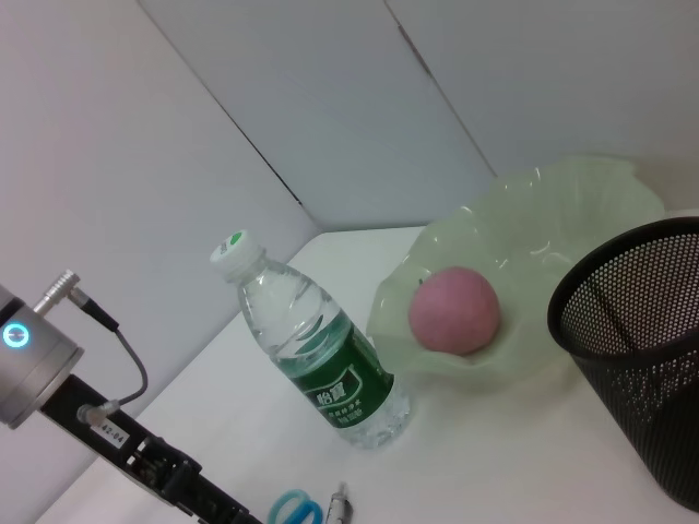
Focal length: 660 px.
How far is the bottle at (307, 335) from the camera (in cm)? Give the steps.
Physical size ≈ 18.1 cm
Edges: (224, 242), (395, 435)
Size in the image = √((395 - 224)² + (435 - 242)²) = 258 px
Distance from the camera = focal length · physical size / size in the image = 660 · 18.1 / 258 = 46.3 cm
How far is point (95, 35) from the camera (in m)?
0.79
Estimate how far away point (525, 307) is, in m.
0.49
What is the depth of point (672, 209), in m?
0.48
